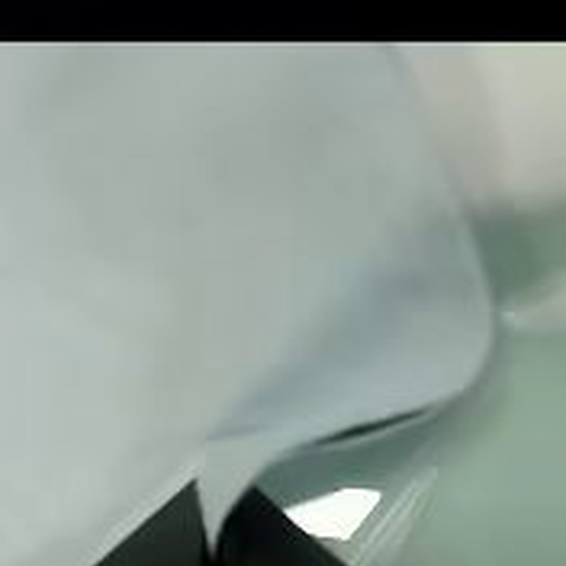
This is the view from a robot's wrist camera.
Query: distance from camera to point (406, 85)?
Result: about 16.4 cm
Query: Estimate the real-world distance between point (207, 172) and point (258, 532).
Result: about 9.7 cm
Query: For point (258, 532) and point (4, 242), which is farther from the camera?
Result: point (4, 242)
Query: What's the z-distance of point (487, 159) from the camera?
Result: about 16.0 cm
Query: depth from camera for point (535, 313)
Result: about 16.9 cm
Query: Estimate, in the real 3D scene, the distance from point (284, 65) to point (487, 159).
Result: about 5.2 cm
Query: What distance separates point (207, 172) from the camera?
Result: about 20.0 cm
